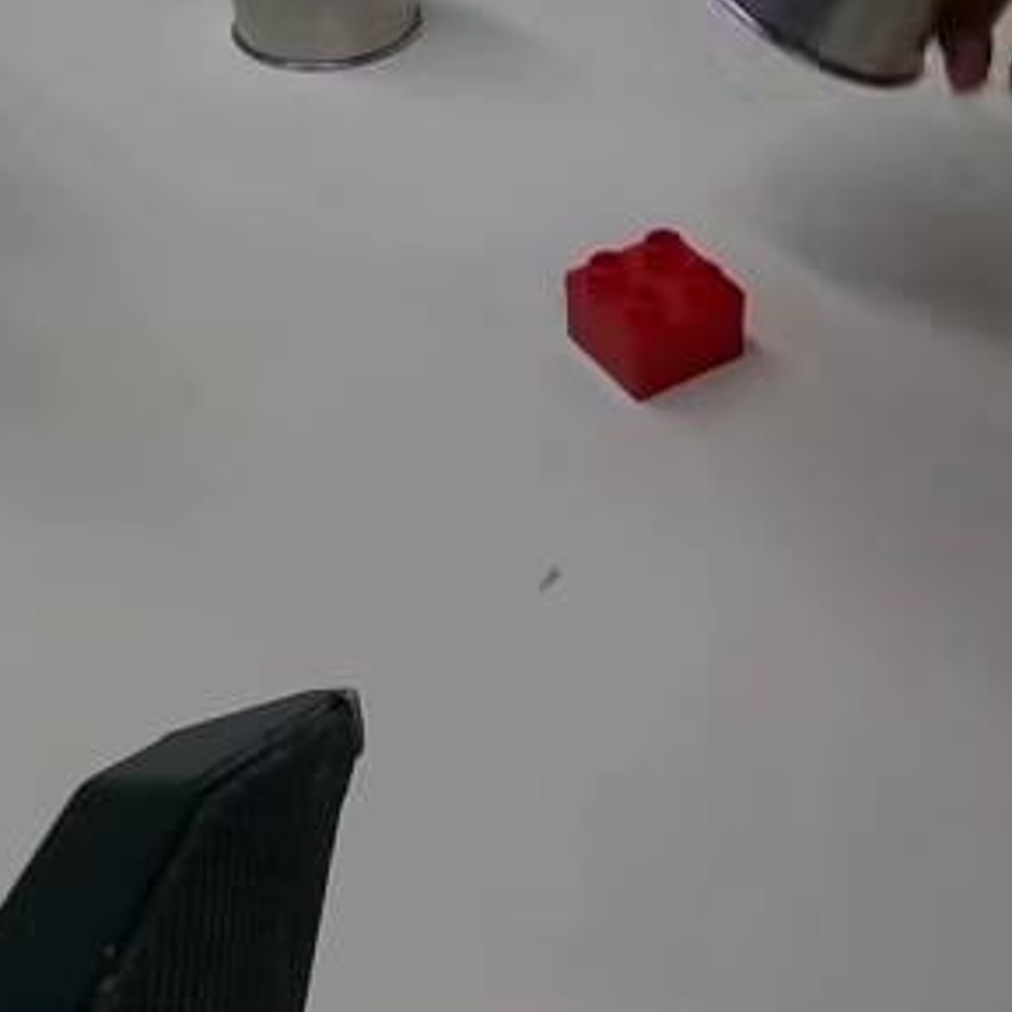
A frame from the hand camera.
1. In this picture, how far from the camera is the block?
30.5 centimetres.
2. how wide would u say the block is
3.6 centimetres.
